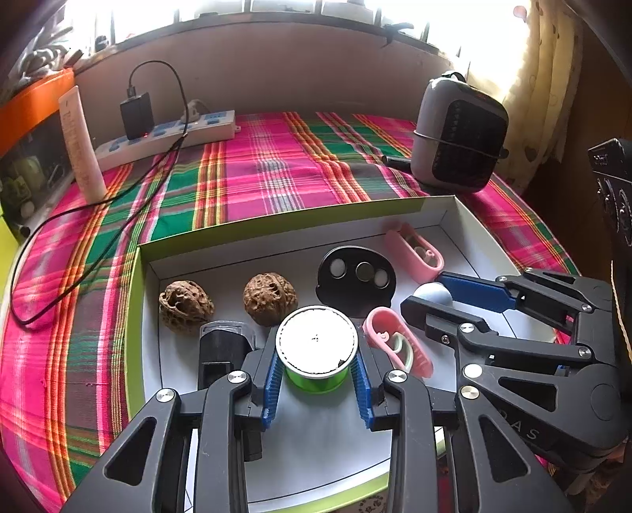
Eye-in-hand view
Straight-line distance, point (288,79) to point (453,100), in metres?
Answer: Approx. 0.354 m
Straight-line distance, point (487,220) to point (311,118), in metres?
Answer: Approx. 0.326 m
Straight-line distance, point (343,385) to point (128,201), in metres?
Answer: Approx. 0.261 m
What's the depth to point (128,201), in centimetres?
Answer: Approx. 19.5 cm
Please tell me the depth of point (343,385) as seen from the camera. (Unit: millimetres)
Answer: Approx. 116 mm
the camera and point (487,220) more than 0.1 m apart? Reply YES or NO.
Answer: YES
